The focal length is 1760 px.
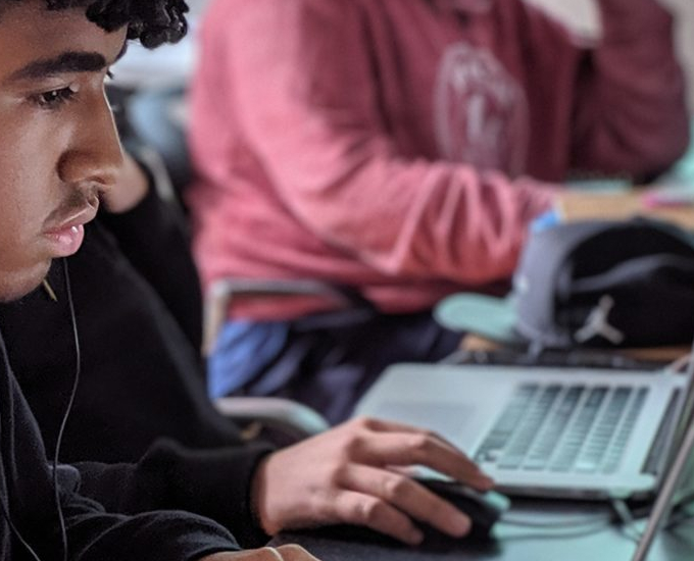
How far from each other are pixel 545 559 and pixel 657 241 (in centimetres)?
58

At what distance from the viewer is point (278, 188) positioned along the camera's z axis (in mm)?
2121

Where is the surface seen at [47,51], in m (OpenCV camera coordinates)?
(-0.14, -0.10, 0.80)

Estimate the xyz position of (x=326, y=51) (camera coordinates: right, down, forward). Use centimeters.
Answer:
(-2, -27, 204)

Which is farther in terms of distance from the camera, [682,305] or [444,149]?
[444,149]

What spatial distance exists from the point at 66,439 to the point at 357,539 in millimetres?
254

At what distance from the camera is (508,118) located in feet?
7.70

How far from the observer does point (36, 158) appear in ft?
2.66

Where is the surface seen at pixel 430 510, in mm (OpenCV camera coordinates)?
(52, 146, 1130)

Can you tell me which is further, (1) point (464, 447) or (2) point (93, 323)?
(1) point (464, 447)

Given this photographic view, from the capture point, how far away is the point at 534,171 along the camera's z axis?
8.33 feet

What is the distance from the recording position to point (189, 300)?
4.86 feet

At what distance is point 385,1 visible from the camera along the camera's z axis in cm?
220

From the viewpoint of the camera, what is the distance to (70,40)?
804 mm

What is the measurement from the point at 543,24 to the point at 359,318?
2.37 feet

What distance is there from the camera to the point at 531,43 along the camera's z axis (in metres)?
2.56

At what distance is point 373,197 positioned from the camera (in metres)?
1.94

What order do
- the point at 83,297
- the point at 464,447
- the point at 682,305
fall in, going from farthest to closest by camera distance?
the point at 682,305, the point at 464,447, the point at 83,297

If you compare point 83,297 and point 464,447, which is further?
point 464,447

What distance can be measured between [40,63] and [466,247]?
1.11 metres

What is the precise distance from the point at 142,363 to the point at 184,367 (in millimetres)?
110

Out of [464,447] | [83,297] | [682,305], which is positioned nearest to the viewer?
[83,297]

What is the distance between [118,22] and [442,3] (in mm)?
1520
